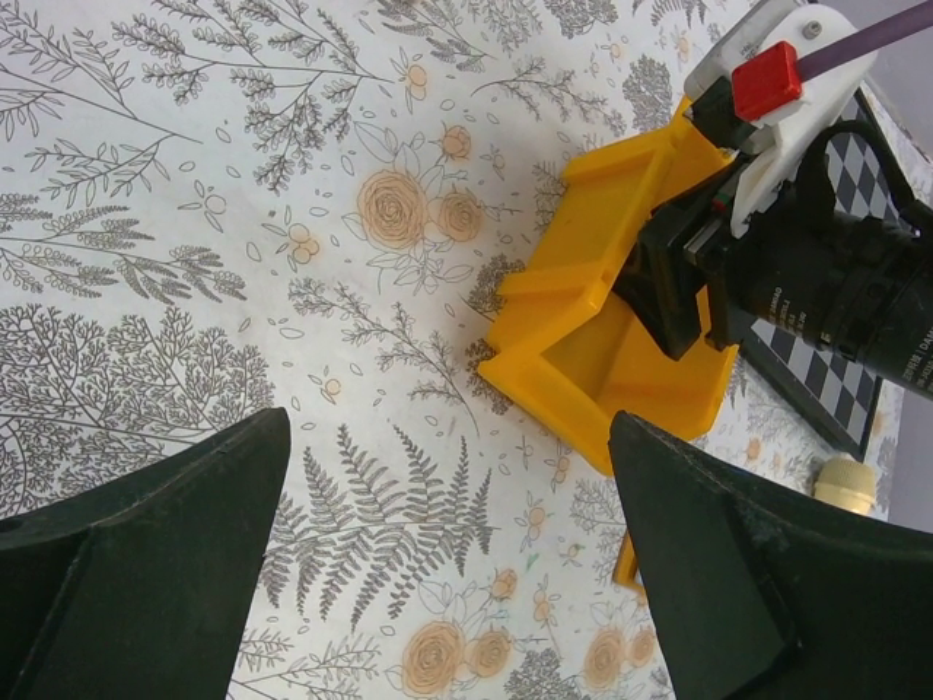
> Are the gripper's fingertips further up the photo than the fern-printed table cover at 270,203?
Nope.
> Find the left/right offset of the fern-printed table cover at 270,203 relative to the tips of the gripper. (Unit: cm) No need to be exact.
8 cm to the left.
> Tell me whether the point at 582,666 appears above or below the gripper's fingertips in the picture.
Below.
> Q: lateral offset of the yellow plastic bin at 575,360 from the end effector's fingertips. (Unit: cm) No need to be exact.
8 cm to the right.
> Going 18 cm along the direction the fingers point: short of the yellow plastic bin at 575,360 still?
Nope.
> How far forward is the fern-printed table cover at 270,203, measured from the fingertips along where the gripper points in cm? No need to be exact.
13 cm.
